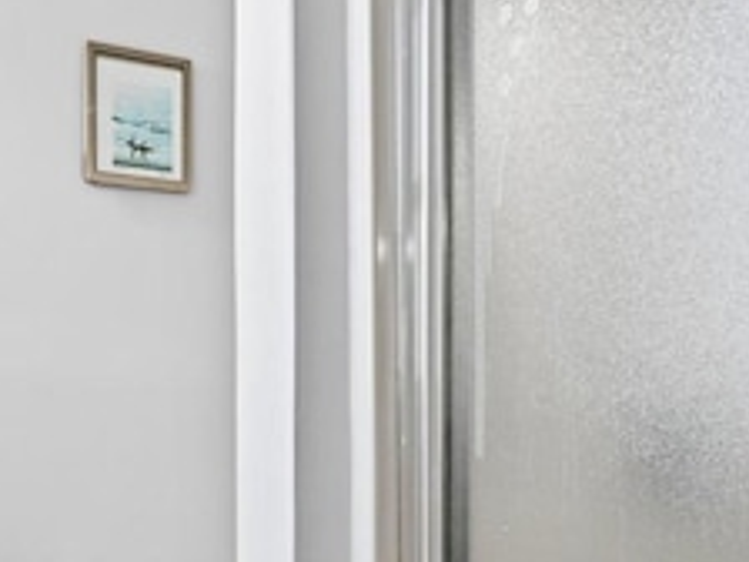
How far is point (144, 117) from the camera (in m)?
2.279
